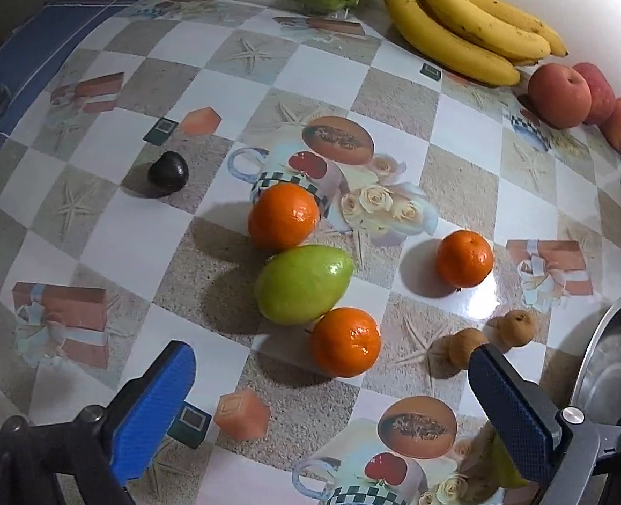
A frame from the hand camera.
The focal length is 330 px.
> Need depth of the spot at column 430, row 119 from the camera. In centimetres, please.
approximately 24.2 cm
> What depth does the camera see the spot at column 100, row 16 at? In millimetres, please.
approximately 276 mm
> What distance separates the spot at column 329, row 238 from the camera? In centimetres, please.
approximately 20.5 cm
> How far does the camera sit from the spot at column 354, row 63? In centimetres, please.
approximately 25.6 cm
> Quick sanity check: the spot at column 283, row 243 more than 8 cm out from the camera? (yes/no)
yes
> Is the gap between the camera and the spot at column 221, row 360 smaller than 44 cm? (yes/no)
yes
